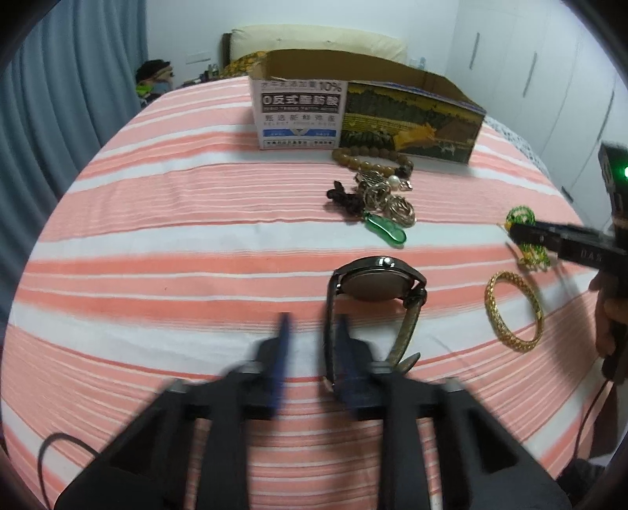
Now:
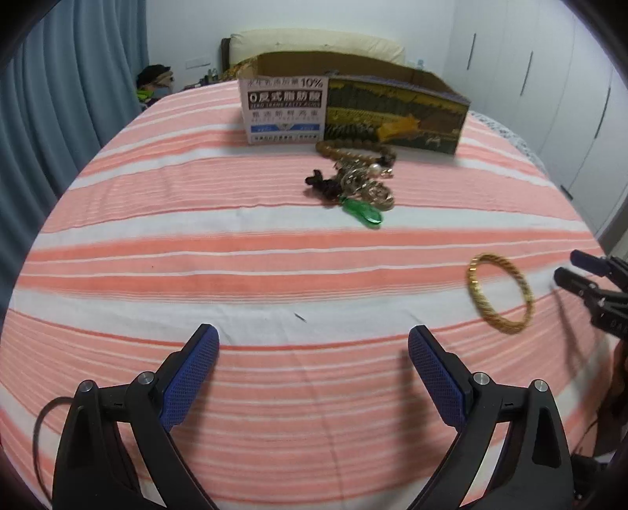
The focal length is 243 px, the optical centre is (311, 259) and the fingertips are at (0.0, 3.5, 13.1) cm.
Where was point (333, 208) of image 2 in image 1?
[355, 225]
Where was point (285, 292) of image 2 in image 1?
[313, 320]
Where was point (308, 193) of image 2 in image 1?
[329, 208]
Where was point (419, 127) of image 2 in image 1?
[435, 136]
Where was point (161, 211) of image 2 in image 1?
[170, 224]
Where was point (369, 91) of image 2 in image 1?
[388, 98]
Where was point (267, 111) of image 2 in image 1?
[281, 115]
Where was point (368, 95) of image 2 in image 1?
[387, 102]
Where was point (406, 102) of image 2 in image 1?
[424, 111]
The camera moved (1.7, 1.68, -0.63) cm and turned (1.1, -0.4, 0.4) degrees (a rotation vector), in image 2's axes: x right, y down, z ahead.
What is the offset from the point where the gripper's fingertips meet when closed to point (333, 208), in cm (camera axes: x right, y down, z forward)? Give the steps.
Match in image 1: (355, 225)
Lens distortion: small
With the camera's turn undone = (355, 225) rotated by (-1.1, 0.4, -0.4) degrees = (356, 229)
Parallax in x = 356 - 333 = 23 px
Pixels from centre = 356 - 311 = 45 px
Depth = (focal length × move right - pixels from centre × move ahead) / parallax = (243 × 1.7 - 45 × (-0.63)) / 23 = (413.1 - (-28.35)) / 23 = 441.45 / 23 = 19.2 cm
Right of the camera = (x - centre x) × depth / focal length = (333 - 311) × 19.2 / 243 = 1.7 cm
Down from the camera = (y - centre y) × depth / focal length = (208 - 259) × 19.2 / 243 = -4.0 cm
From the fingertips = (right, down, depth) - fingertips = (1.7, -4.0, 19.2) - (0.0, 3.5, 13.1) = (1.7, -7.5, 6.1) cm
Would the fingertips close on that exact spot? no
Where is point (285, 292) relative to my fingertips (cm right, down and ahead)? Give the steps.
Match in image 1: (313, 320)
Lens distortion: small
With the camera's turn undone = (313, 320) rotated by (-1.1, 0.4, -0.4) degrees = (315, 325)
Parallax in y = 325 - 292 = 33 px
Pixels from centre = 325 - 259 = 66 px
Depth = (focal length × move down - pixels from centre × move ahead) / parallax = (243 × 1.68 - 66 × (-0.63)) / 33 = (408.24 - (-41.58)) / 33 = 449.82 / 33 = 13.6 cm
Right of the camera = (x - centre x) × depth / focal length = (285 - 311) × 13.6 / 243 = -1.5 cm
Down from the camera = (y - centre y) × depth / focal length = (292 - 259) × 13.6 / 243 = 1.8 cm
From the fingertips = (right, down, depth) - fingertips = (-1.5, 1.8, 13.6) - (0.0, 3.5, 13.1) = (-1.5, -1.7, 0.5) cm
Would the fingertips close on that exact spot? maybe
